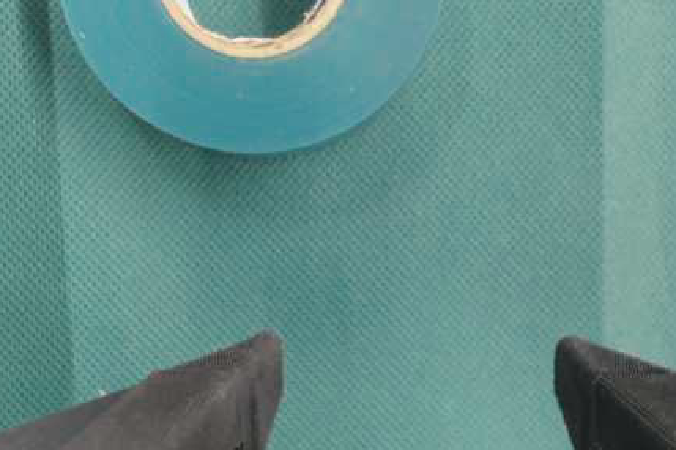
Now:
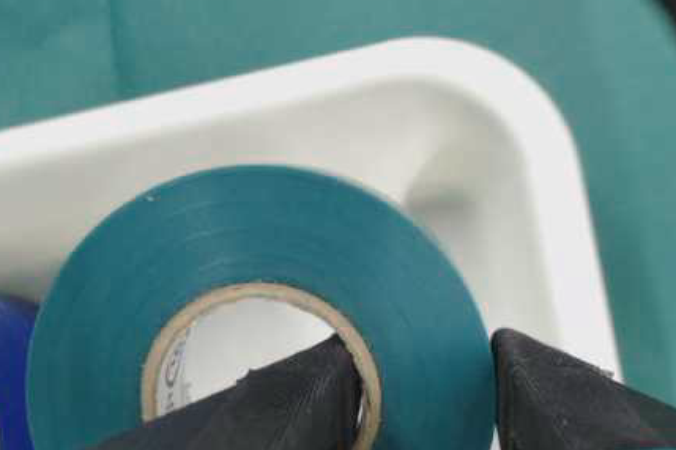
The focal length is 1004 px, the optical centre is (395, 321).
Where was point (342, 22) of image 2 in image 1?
out of view
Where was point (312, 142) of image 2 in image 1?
out of view
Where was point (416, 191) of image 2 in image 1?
out of view
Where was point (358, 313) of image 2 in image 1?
moved
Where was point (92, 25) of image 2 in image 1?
out of view
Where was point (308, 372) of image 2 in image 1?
on the gripper
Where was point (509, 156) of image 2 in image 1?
out of view
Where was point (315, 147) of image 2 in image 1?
out of view
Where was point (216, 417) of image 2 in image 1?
on the gripper
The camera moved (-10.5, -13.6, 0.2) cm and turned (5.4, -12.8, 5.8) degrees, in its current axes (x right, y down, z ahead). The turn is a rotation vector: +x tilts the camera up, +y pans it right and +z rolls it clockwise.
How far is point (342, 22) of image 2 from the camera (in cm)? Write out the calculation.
Same point in image 1: out of view, so can't triangulate
Depth by eye ≈ 22.3 cm
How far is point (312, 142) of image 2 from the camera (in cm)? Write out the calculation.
Same point in image 1: out of view, so can't triangulate
Depth by eye ≈ 19.6 cm
